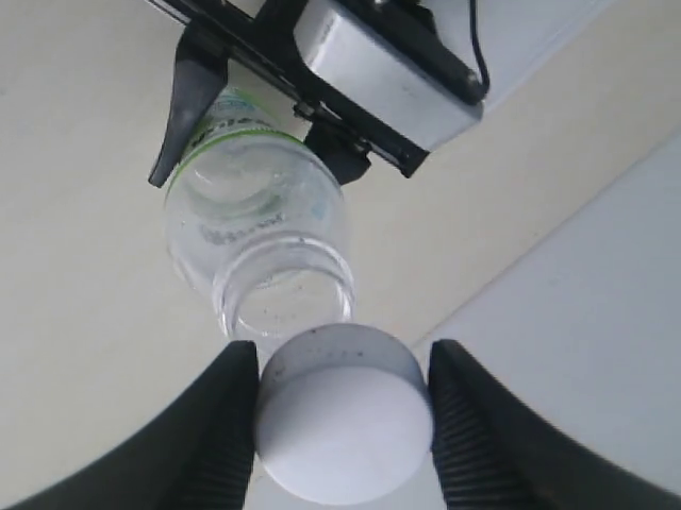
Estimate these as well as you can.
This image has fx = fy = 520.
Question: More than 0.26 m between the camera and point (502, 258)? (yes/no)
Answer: Yes

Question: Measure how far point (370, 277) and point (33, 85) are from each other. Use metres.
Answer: About 0.282 m

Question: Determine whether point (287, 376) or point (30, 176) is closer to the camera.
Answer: Point (287, 376)

